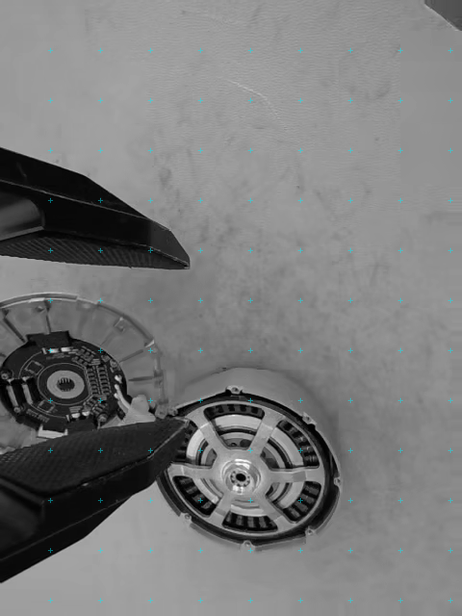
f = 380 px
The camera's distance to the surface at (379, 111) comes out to 14.0 cm.
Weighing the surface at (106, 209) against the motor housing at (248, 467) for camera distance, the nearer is the surface at (106, 209).
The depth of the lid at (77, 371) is 14.3 cm.
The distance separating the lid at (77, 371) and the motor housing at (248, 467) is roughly 8.1 cm.
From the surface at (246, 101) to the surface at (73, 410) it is 13.7 cm.
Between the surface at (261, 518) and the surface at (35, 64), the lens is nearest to the surface at (35, 64).
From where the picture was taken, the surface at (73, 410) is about 14.7 cm away.
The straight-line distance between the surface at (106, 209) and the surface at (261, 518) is 15.5 cm.
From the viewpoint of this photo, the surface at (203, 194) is 15.6 cm away.
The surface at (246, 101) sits 14.4 cm from the camera.
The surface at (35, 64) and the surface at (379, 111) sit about 13.3 cm from each other.
